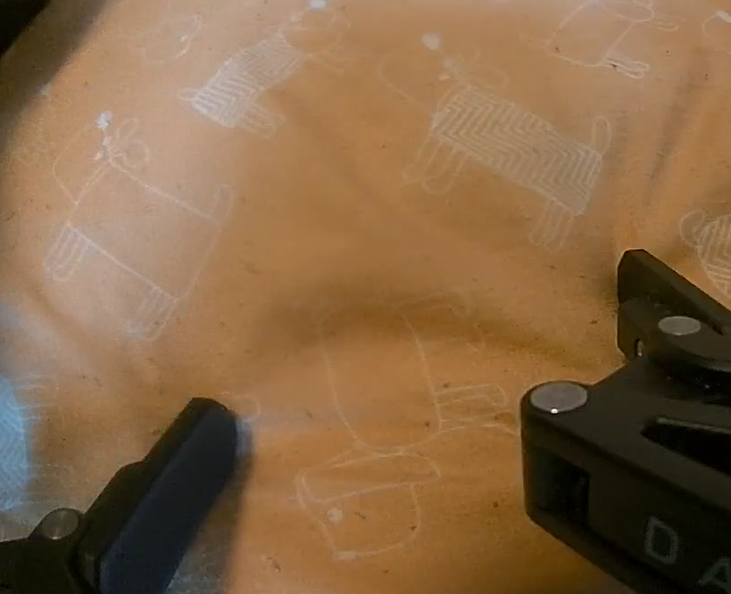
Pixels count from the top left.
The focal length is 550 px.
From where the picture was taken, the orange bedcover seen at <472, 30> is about one hundred twenty-six millimetres away.
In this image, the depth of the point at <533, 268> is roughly one hundred four millimetres.
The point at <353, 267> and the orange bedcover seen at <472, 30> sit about seventy-one millimetres from each other.
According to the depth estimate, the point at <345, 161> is one hundred twelve millimetres from the camera.
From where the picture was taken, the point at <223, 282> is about one hundred seven millimetres away.
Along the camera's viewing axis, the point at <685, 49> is one hundred seventeen millimetres out.
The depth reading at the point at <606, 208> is one hundred eight millimetres.
